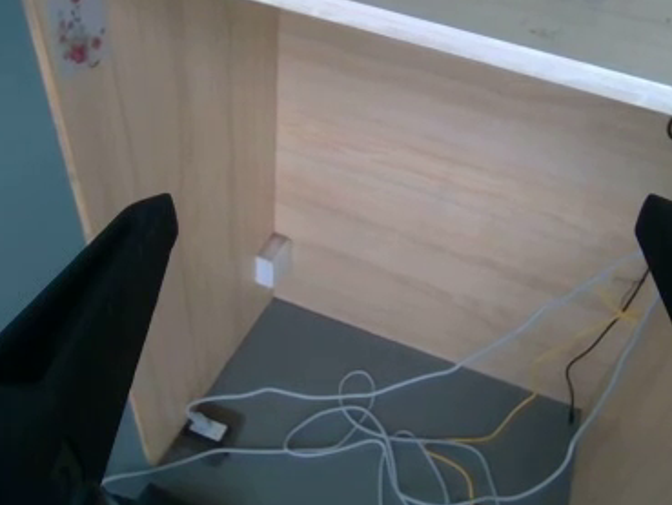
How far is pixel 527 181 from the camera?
0.983 metres

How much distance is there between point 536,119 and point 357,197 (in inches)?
14.44

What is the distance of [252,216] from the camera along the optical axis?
44.95 inches

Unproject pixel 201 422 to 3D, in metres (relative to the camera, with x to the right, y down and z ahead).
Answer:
(-0.260, 0.332, 1.215)

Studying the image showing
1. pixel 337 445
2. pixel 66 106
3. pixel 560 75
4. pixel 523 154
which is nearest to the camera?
pixel 560 75

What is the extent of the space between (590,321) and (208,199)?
0.726 metres

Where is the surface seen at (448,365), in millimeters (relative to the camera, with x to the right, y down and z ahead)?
(251, 247, 1317)

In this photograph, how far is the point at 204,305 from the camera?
1.101 m

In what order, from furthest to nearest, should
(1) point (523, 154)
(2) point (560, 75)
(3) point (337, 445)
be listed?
1. (3) point (337, 445)
2. (1) point (523, 154)
3. (2) point (560, 75)

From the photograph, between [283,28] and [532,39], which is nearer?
[532,39]

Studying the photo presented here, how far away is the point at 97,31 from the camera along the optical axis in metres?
0.593

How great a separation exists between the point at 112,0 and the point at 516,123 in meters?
0.602

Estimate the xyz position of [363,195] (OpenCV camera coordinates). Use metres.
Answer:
(0.056, -0.106, 1.132)

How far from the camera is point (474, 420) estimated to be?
4.053 ft

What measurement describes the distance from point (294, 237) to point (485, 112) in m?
0.505

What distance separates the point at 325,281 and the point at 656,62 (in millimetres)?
1006

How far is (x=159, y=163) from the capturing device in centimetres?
78.7

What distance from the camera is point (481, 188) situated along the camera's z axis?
102.6 cm

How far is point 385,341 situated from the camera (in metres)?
1.352

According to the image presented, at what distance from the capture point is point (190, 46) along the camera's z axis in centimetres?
75.5

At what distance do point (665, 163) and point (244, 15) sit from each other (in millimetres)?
655

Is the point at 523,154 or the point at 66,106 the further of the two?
the point at 523,154

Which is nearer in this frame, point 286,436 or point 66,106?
point 66,106
